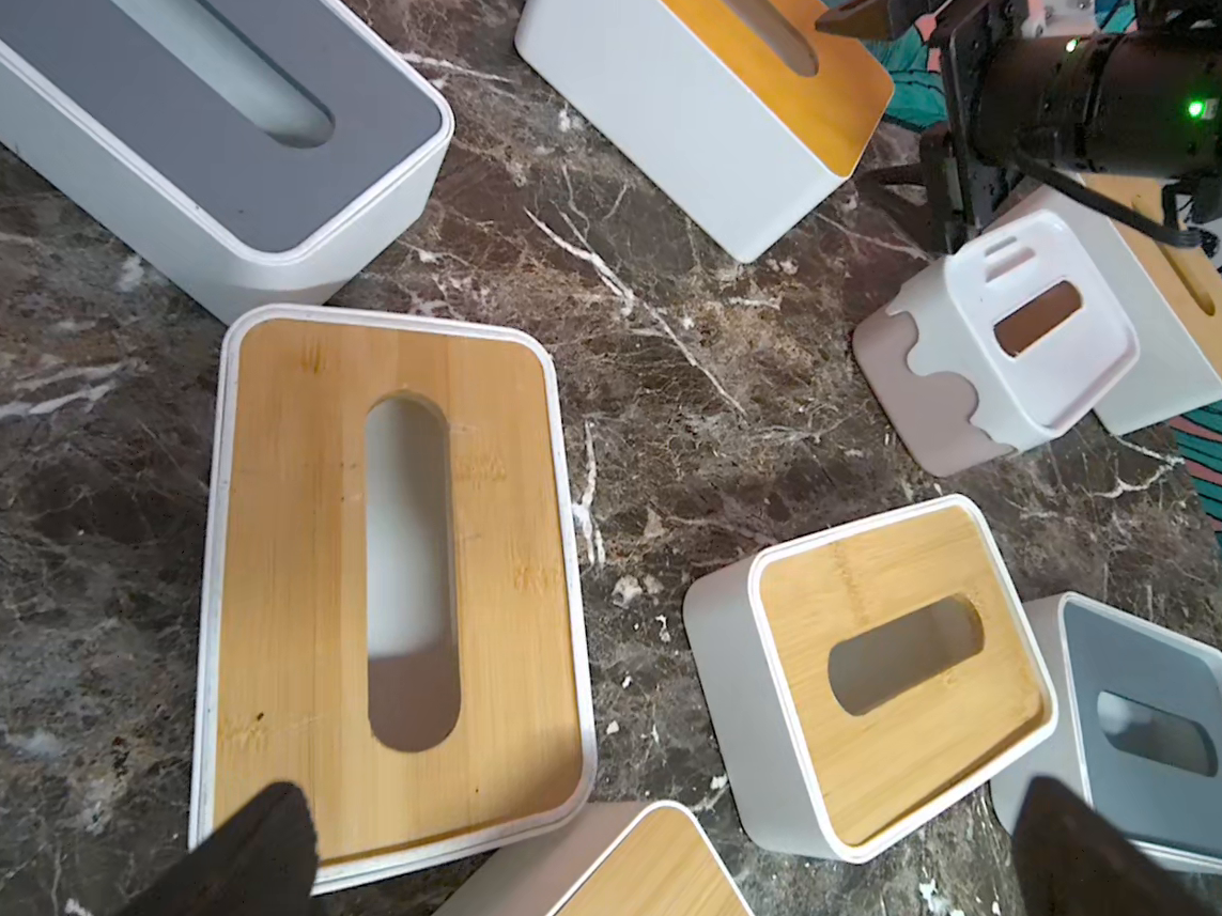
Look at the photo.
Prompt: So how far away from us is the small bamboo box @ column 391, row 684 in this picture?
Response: Approximately 9.7 in.

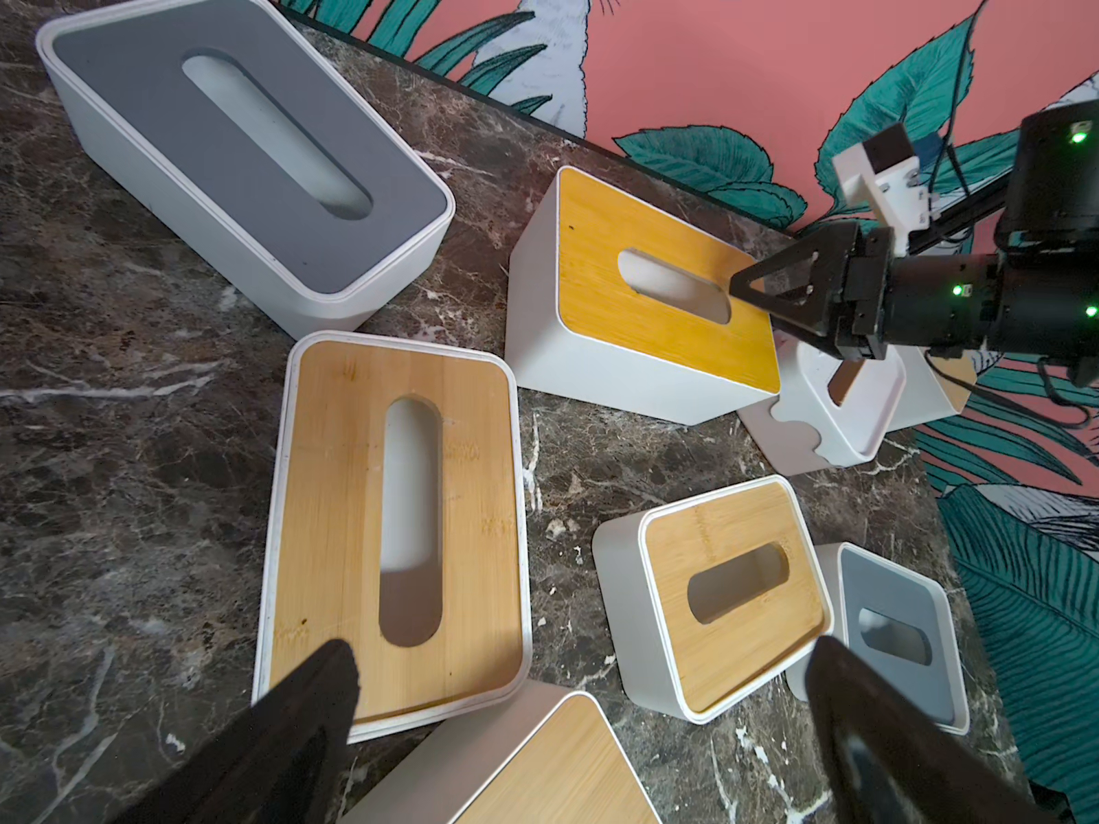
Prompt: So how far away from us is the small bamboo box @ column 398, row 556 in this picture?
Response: Approximately 9.5 in.

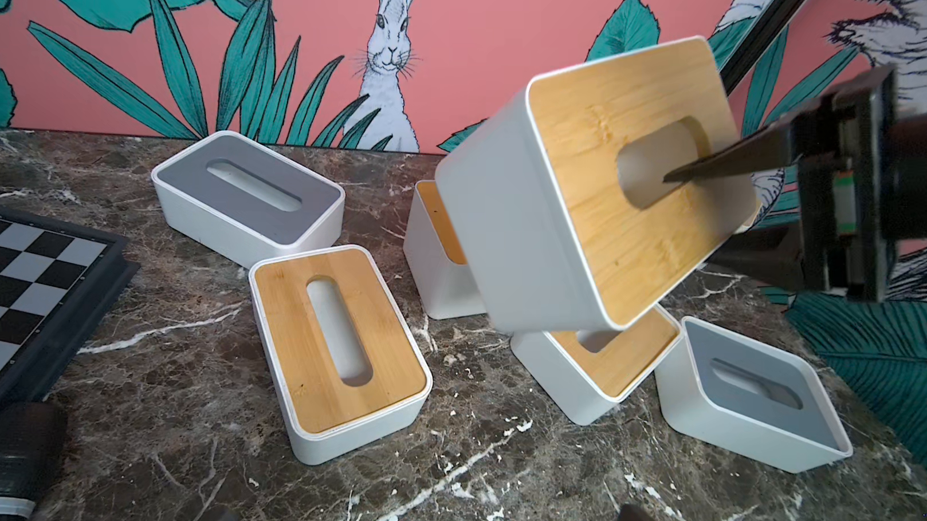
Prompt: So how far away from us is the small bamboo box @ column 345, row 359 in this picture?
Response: Approximately 13.6 in.

